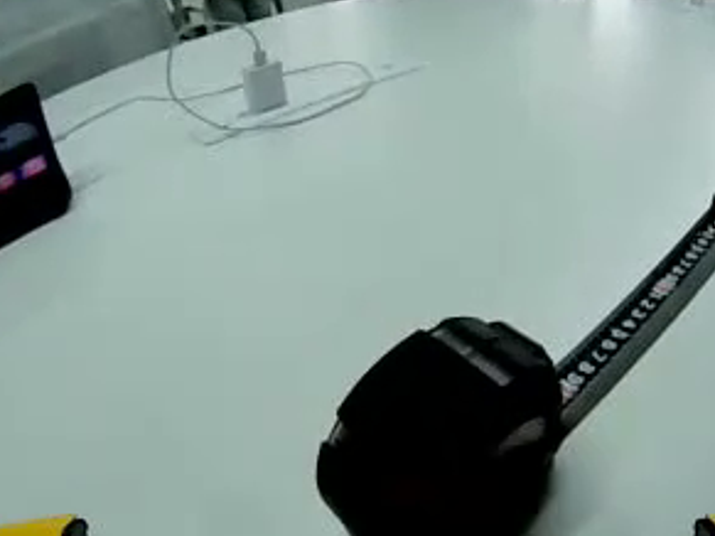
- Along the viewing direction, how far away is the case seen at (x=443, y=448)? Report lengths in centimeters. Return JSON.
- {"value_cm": 12.9}
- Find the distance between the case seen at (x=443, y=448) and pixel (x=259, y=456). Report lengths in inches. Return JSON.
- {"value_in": 5.0}
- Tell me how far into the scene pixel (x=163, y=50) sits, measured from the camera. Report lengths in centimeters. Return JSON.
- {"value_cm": 109.0}
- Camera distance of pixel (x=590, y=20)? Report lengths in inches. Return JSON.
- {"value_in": 35.0}
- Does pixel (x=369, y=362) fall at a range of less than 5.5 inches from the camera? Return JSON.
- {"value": false}
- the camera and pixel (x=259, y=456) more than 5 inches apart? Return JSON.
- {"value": true}
